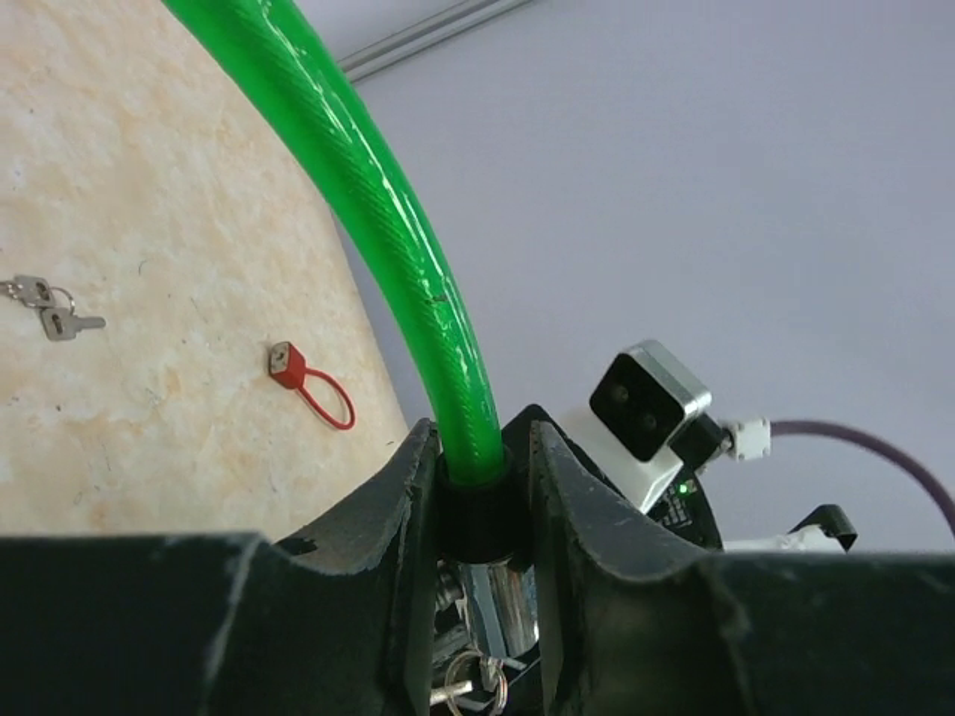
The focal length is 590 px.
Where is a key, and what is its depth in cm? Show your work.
Location: (61, 324)
Edges: (44, 324), (105, 324)
Apparent size = 105 - 44 = 61 px
True size ≈ 3.6 cm
Distance = focal length × true size / apparent size = 590 × 3.6 / 61 = 34.8 cm
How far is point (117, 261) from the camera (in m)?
0.38
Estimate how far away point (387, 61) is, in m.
0.84
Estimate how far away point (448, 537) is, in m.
0.12
